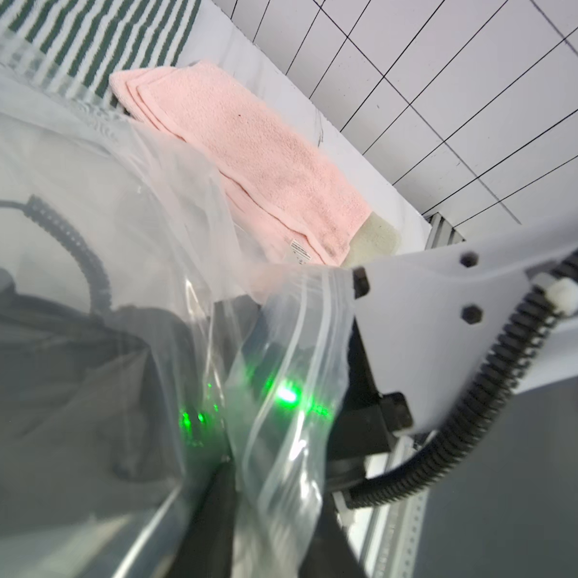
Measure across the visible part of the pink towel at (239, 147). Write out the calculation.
True size ≈ 31.6 cm
Edges: (163, 67), (344, 257)
Size in pixels = √((344 − 163)² + (257 − 67)²) = 262 px
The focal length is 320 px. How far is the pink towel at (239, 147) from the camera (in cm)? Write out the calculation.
Distance from the camera = focal length × true size / size in pixels = 320 × 31.6 / 262 = 38.6 cm
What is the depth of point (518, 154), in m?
0.496
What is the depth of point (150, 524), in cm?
7.7
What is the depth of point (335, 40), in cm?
52.5
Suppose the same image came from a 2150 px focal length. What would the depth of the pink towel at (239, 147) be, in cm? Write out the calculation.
Distance from the camera = focal length × true size / size in pixels = 2150 × 31.6 / 262 = 259.3 cm
